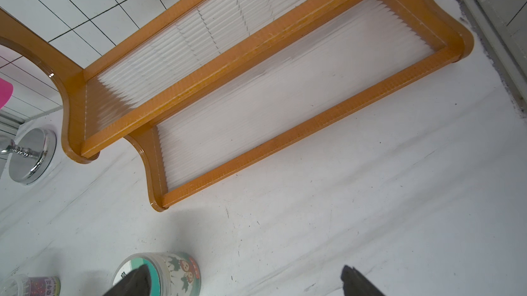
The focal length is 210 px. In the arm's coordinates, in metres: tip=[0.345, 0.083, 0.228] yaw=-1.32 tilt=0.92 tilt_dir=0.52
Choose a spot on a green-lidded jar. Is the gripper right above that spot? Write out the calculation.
Green-lidded jar: pixel (179, 281)
Where the gripper would land: (298, 267)
Gap right in the picture ≈ -0.146 m
Gap up in the picture ≈ -0.017 m
Picture right, in the arm's axes = (cos(yaw), sin(yaw)) = (cos(-1.32), sin(-1.32)) = (0.248, -0.969)
Picture up, in the arm's axes = (-sin(yaw), cos(yaw)) = (0.969, 0.248)
Move = gap right * picture right + gap up * picture up = -0.146 * (0.248, -0.969) + (-0.017) * (0.969, 0.248) = (-0.053, 0.137) m
New position = tip + move = (0.345, 0.083) + (-0.053, 0.137) = (0.292, 0.220) m
Length of the move = sqrt((-0.053)^2 + 0.137^2) = 0.147 m
Lined up (within 0.02 m)? 0.147 >= 0.02, so no
